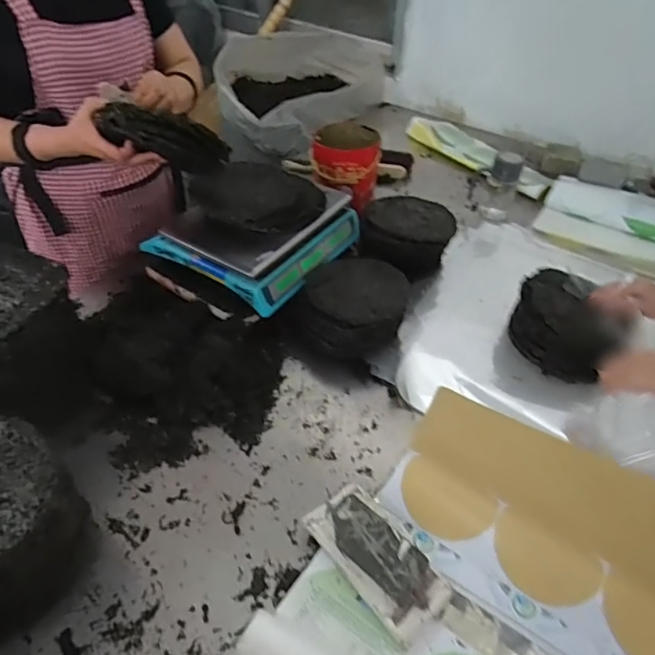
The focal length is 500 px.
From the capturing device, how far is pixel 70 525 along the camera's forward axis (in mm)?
574

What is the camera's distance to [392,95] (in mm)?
1925

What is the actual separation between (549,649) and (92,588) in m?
0.575

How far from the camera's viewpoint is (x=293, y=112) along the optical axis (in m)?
1.650

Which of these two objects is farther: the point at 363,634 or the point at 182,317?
the point at 182,317

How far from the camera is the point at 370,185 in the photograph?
1286mm

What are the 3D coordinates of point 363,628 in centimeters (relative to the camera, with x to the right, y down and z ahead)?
(4.3, 36.6, 60.4)

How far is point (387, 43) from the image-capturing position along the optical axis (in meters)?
1.753

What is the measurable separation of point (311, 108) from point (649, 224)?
107.1 cm

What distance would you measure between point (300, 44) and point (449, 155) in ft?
2.466

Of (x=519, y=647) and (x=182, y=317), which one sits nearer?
(x=519, y=647)

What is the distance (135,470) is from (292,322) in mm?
387

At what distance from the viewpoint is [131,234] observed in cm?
111.5

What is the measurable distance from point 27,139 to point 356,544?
811mm

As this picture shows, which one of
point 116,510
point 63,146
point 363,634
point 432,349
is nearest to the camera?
point 363,634

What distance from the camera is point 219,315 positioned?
0.930 metres

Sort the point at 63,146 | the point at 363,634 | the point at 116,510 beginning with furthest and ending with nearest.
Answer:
the point at 63,146, the point at 116,510, the point at 363,634

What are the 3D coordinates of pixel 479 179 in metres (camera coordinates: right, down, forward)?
(0.440, -0.429, 1.435)

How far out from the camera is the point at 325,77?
1898 millimetres

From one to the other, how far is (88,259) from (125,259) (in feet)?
0.294

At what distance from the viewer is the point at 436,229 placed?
1070mm

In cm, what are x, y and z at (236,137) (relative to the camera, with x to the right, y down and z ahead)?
(-30.7, -63.9, 167.0)

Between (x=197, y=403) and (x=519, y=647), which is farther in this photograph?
(x=197, y=403)
